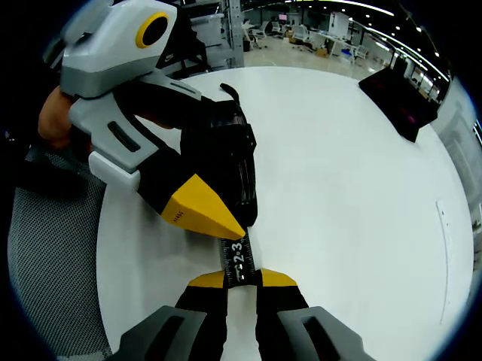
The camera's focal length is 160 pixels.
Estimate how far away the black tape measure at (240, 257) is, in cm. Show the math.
Actual span ≈ 2.1 cm
Endpoints: (223, 261), (252, 256)
Apparent span = √((252 - 223)² + (261 - 256)²) = 29 px
Depth = focal length × actual span / apparent span = 160 × 2.1 / 29 = 11.6 cm
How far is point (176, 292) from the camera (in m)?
0.117
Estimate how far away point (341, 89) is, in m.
0.274
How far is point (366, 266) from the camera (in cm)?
11.6
